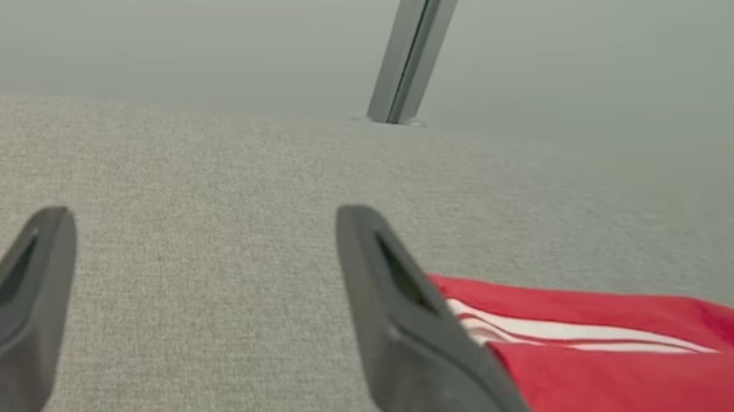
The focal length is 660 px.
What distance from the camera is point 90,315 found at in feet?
0.815

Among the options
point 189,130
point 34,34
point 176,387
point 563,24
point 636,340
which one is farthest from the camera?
point 563,24

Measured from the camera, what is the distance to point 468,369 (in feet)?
0.262

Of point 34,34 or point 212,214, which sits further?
point 34,34

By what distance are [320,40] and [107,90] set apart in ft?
0.781

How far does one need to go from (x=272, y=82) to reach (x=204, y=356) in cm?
51.7

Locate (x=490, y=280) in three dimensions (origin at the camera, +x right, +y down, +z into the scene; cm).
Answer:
(5.5, 3.4, 33.5)

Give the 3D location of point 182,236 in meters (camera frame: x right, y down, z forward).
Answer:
(-0.085, 0.015, 0.303)

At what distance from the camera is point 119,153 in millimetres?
358

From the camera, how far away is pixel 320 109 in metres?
0.765

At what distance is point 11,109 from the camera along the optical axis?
0.378 meters

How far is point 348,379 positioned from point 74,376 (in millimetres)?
100

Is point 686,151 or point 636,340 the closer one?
point 636,340

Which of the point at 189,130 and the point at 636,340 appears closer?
the point at 636,340

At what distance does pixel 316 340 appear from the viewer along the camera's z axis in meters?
0.271

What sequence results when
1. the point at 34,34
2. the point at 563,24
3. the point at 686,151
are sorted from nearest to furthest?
the point at 34,34 < the point at 563,24 < the point at 686,151

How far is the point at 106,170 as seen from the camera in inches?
13.22

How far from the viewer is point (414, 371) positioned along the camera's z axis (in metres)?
0.082

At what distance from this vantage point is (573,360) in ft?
0.861

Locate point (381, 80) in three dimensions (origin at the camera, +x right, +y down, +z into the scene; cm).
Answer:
(1.5, -14.2, 76.6)

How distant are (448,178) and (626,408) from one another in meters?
0.196

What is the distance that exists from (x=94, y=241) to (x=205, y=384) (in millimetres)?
91

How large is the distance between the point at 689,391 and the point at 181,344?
17.6 centimetres
